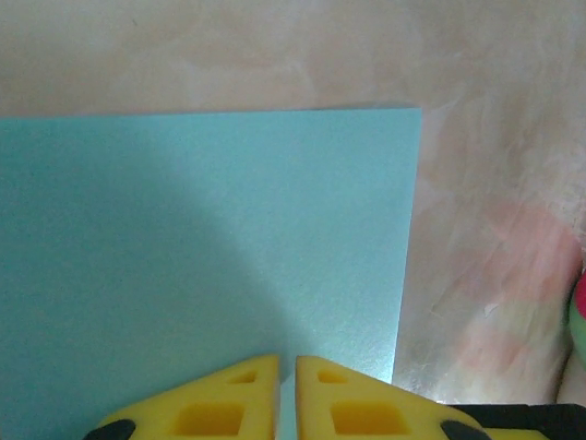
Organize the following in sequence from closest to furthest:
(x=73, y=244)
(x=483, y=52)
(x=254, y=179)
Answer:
(x=73, y=244), (x=254, y=179), (x=483, y=52)

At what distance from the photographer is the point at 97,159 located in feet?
0.19

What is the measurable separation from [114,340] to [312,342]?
0.05m

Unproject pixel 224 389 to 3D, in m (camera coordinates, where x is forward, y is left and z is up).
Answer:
(0.075, 0.012, -0.030)

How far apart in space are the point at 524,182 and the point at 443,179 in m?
0.07

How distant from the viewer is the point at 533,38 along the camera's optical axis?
0.15m

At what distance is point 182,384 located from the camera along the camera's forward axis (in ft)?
0.26

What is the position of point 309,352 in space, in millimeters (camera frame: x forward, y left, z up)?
(103, -4, -32)

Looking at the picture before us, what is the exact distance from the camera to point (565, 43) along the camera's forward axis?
17.7 centimetres

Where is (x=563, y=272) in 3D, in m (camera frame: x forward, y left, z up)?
(0.267, -0.168, -0.032)

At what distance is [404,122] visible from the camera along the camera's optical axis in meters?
0.11

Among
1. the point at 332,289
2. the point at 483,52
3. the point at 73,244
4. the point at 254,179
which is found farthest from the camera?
the point at 483,52

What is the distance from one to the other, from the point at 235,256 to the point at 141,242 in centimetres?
1.9

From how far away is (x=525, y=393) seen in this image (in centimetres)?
27.1

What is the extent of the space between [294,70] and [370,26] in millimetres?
24

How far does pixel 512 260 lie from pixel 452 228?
0.229 ft

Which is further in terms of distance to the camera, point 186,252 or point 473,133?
point 473,133

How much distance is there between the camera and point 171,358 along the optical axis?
0.07m

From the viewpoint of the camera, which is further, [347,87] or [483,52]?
[483,52]

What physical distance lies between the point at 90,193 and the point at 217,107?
2.4 centimetres

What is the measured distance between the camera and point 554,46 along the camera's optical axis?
0.553ft

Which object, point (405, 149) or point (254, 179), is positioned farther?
point (405, 149)

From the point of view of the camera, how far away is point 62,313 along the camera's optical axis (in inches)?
2.37
